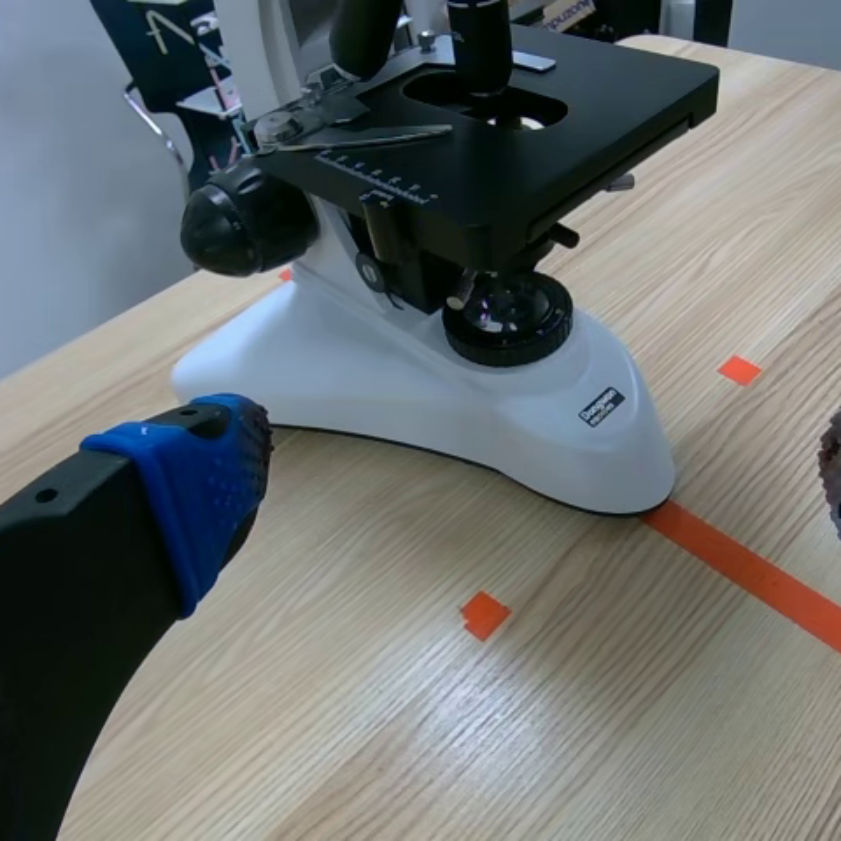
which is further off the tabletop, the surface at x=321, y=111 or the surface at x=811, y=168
The surface at x=321, y=111 is higher.
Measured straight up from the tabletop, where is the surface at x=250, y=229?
It's 13.1 cm up.
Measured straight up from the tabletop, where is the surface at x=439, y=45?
Its height is 18.8 cm.
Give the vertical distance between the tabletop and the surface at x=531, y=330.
It's 8.6 cm up.
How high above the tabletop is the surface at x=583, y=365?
Its height is 6.5 cm.
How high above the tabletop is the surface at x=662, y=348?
It's 0.0 cm up.
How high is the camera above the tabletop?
It's 29.7 cm up.
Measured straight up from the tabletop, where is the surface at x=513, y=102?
It's 17.9 cm up.
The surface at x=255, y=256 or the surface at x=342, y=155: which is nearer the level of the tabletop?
It's the surface at x=255, y=256.
